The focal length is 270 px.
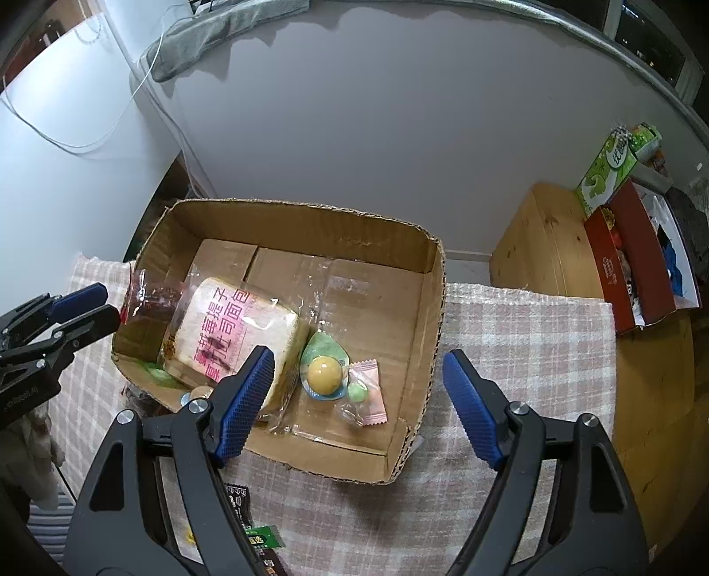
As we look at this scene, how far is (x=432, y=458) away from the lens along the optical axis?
172 millimetres

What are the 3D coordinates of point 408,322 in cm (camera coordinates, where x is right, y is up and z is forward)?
(4.2, -3.3, 21.2)

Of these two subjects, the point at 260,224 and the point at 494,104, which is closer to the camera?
the point at 260,224

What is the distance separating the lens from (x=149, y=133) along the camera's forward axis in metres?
0.46

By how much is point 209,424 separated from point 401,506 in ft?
0.59

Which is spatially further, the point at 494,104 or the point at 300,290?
the point at 494,104

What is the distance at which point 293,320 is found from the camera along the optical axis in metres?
0.19

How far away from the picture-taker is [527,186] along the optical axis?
1.930 feet

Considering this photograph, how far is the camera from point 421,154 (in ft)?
1.88

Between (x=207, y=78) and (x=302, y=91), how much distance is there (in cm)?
22.3

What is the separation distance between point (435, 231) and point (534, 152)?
412mm

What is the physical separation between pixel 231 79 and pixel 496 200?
2.380ft

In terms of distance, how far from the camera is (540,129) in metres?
0.42

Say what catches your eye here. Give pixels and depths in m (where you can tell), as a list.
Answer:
- red box (616, 268)
- green carton (614, 171)
- small green candy (357, 392): 0.188 m
- green-backed pack (326, 372): 0.184 m
- wooden cabinet (545, 248): 0.526 m

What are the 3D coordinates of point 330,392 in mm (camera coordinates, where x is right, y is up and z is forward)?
(-18, -81, 184)

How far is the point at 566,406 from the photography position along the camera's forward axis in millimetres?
169

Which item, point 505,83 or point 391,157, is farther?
point 391,157

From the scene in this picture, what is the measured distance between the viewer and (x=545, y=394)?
0.585ft
